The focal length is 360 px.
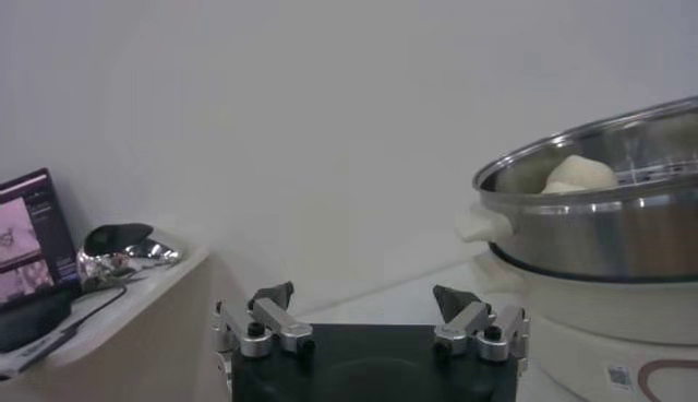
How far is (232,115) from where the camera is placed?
67.1 centimetres

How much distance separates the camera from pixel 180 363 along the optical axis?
2.613 ft

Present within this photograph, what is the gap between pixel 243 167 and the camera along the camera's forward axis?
69.1 centimetres

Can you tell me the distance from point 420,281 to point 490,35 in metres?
0.460

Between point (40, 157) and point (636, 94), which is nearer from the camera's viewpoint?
point (636, 94)

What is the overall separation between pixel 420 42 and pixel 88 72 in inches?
24.34

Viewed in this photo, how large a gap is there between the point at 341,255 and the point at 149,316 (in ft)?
1.450

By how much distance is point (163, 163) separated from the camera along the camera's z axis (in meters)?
0.697

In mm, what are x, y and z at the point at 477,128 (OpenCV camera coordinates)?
(230, -135, 651)

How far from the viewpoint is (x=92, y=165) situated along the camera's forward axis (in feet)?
2.308

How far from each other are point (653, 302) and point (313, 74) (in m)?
0.572

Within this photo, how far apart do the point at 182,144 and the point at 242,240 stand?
21.9 cm

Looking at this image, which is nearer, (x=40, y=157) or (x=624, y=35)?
(x=624, y=35)

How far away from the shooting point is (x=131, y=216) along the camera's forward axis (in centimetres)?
72.2

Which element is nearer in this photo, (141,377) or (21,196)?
(21,196)

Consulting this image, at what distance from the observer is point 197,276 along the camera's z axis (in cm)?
74.5

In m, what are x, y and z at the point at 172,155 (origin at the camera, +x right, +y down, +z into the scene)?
(-0.345, -0.091, 0.693)

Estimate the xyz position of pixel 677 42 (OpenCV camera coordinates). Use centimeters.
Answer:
(55.2, -27.0, 60.1)

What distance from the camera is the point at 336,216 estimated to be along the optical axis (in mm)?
703

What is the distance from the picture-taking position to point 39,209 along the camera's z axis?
0.696 meters

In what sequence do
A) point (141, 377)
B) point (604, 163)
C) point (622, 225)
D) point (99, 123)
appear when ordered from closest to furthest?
point (622, 225), point (604, 163), point (99, 123), point (141, 377)

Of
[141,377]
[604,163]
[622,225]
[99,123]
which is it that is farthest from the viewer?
[141,377]

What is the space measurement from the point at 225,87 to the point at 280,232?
291mm
